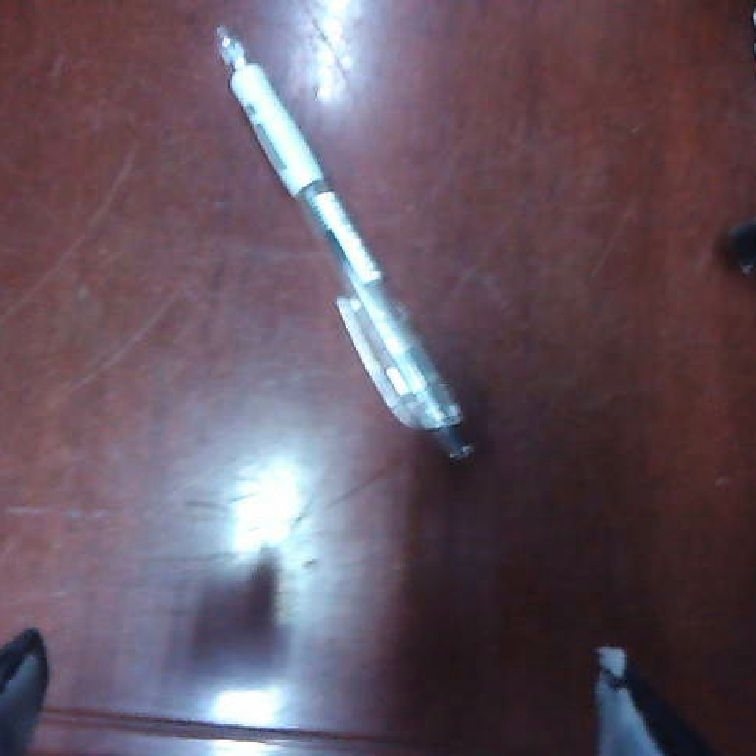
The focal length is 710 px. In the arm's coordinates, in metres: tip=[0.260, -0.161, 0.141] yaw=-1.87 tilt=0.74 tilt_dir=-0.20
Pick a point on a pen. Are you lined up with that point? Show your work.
Pen: at (400, 369)
Spot straight below the gripper: (383, 606)
Gap right in the picture ~ 0.004 m
Gap up in the picture ~ 0.063 m
Picture right, in the arm's axes = (cos(yaw), sin(yaw)) = (cos(-1.87), sin(-1.87)) = (-0.295, -0.956)
Picture up, in the arm's axes = (-sin(yaw), cos(yaw)) = (0.956, -0.295)
Move = gap right * picture right + gap up * picture up = 0.004 * (-0.295, -0.956) + 0.063 * (0.956, -0.295) = (0.059, -0.022) m
Goal = tip + move = (0.260, -0.161) + (0.059, -0.022) = (0.319, -0.183) m
Length of the move = sqrt(0.059**2 + (-0.022)**2) = 0.063 m
Lined up (within 0.02 m)? 0.063 >= 0.02, so no
